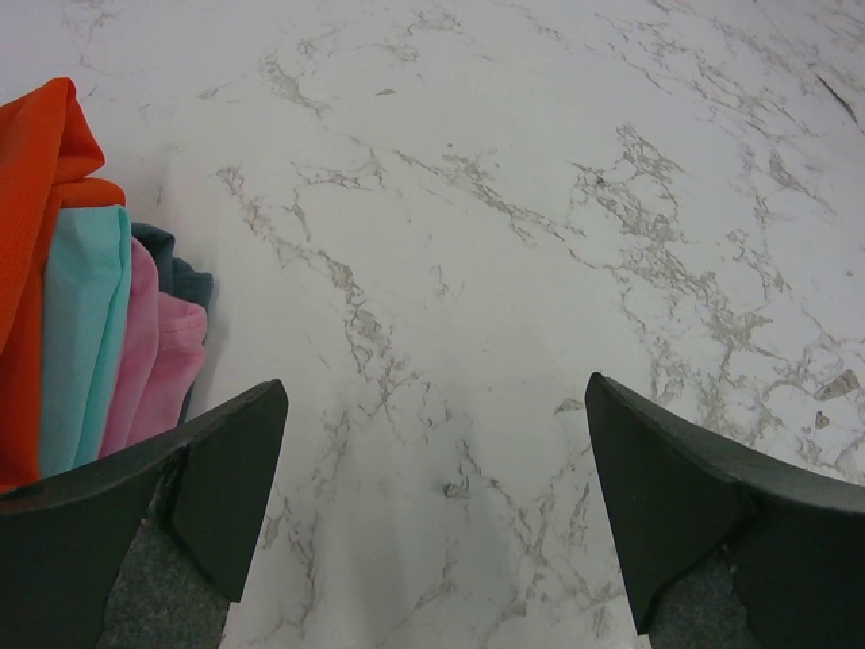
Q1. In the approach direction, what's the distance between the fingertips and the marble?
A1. about 5.9 inches

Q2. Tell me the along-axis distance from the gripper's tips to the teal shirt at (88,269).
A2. about 1.9 inches

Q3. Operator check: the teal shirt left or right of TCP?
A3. left

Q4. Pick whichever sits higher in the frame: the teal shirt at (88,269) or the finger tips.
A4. the teal shirt at (88,269)

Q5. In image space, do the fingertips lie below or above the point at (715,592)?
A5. above

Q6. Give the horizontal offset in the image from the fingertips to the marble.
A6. 0.4 inches to the right

